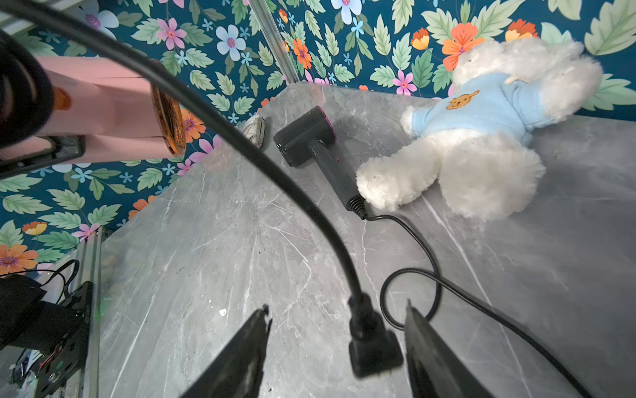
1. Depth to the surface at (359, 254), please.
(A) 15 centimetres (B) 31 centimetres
(B) 31 centimetres
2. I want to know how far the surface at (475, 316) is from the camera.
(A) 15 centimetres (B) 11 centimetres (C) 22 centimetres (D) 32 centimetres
(C) 22 centimetres
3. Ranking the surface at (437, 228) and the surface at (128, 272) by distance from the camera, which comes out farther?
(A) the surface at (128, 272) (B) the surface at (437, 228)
(A) the surface at (128, 272)
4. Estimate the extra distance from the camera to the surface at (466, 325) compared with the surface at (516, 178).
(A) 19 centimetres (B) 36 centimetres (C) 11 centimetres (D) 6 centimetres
(D) 6 centimetres
